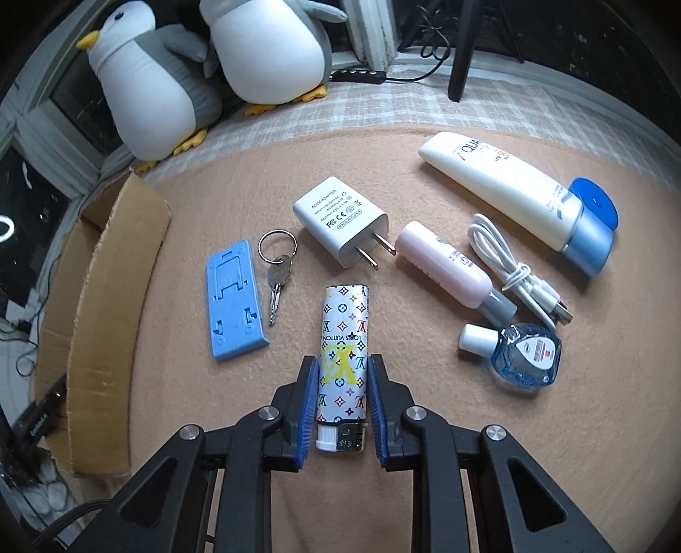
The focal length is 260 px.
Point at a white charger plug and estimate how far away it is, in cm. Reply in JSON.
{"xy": [348, 225], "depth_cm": 13.5}
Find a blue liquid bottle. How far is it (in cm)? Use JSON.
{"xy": [523, 352], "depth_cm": 10.0}
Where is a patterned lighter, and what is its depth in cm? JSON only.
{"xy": [341, 400], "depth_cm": 10.6}
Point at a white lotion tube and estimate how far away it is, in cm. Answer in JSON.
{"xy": [537, 202], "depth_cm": 11.4}
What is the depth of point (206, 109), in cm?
24.3
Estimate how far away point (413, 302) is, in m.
0.137
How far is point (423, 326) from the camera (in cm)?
13.2
